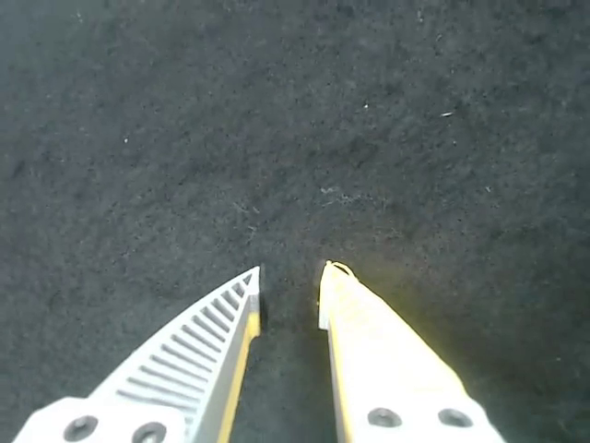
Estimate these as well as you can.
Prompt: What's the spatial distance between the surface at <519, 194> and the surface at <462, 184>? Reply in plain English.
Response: Close to 18 millimetres.

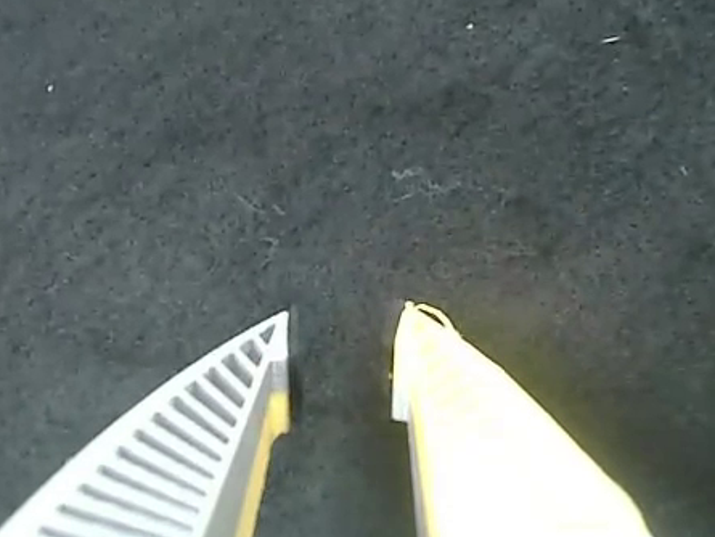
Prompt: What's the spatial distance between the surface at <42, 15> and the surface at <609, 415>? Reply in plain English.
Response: Close to 146 millimetres.

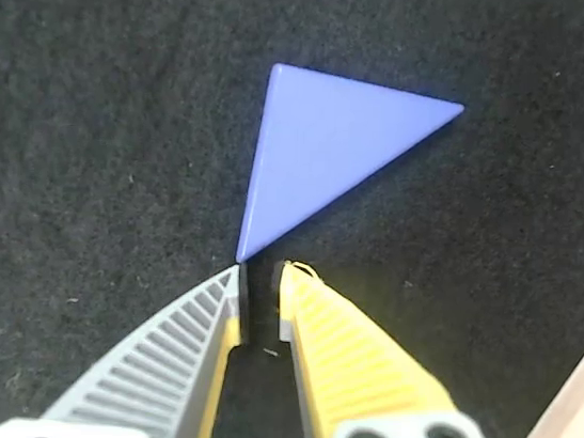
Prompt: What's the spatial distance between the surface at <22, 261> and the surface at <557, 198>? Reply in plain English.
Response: Close to 141 millimetres.

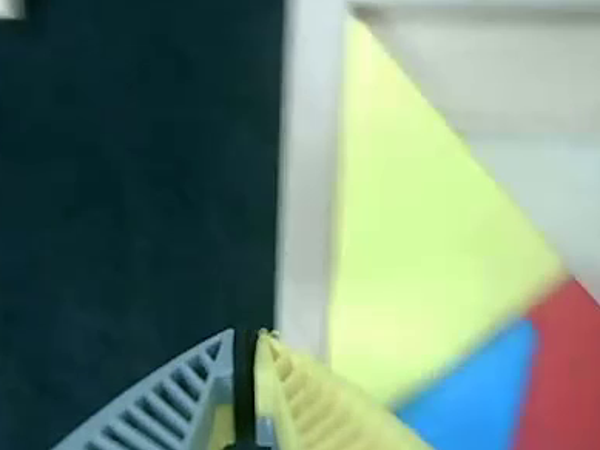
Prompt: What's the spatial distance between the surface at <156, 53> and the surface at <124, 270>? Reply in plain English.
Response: Close to 47 millimetres.

